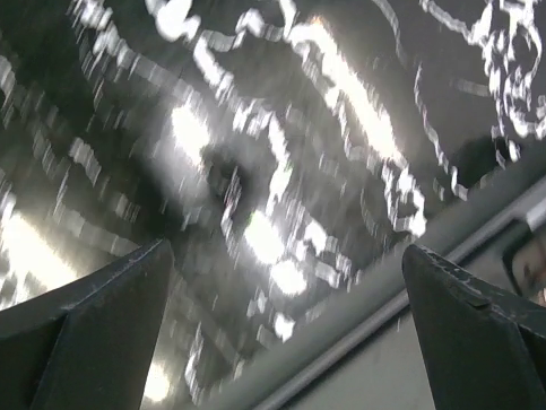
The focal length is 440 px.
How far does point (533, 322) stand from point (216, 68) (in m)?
0.188

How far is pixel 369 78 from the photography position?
249mm

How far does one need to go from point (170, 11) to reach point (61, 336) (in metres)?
0.178

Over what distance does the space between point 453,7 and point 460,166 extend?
97 mm

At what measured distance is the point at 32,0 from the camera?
0.654 ft

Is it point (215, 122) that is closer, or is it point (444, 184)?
point (215, 122)

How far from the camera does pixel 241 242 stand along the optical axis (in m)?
0.244

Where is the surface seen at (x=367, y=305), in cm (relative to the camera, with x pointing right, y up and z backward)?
(5.9, -6.3, -27.3)

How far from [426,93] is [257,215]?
4.96 inches

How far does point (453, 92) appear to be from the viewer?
0.266 meters

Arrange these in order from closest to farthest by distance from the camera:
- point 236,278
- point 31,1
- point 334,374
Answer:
point 31,1, point 236,278, point 334,374

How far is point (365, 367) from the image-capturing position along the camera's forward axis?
0.910ft

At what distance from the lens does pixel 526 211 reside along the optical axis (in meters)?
0.298

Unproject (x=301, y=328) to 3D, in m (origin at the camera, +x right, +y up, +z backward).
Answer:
(0.017, -0.074, -0.263)

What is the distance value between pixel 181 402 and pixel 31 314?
0.185 metres

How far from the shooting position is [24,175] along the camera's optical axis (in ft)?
0.688

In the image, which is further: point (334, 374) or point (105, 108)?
point (334, 374)

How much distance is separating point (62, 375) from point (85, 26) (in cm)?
17.5

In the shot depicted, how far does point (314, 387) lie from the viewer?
270 millimetres

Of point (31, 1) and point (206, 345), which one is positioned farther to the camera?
point (206, 345)

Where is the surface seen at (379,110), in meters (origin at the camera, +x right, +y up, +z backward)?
(0.062, 0.055, -0.254)

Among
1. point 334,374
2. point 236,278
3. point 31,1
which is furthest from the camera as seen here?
point 334,374

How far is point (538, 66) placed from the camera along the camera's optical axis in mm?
280
